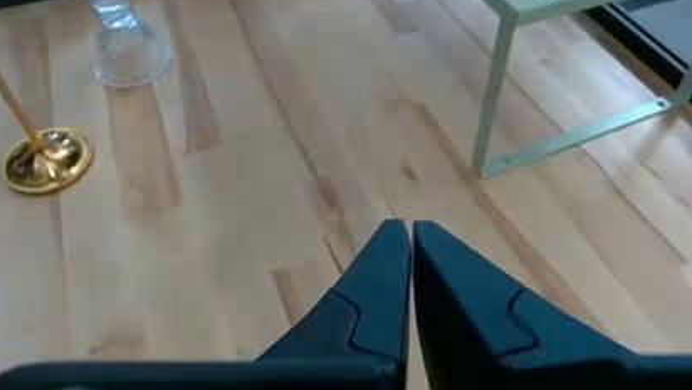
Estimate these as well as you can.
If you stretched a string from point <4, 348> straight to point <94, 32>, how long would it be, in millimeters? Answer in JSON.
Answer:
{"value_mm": 328}
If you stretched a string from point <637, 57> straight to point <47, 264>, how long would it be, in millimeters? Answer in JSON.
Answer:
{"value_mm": 546}
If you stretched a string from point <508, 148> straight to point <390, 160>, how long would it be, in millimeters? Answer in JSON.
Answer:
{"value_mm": 100}
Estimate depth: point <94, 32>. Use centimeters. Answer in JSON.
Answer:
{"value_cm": 55.1}
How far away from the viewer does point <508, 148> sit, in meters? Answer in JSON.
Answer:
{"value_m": 0.453}
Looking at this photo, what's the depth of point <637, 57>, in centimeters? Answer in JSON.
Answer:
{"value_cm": 52.2}
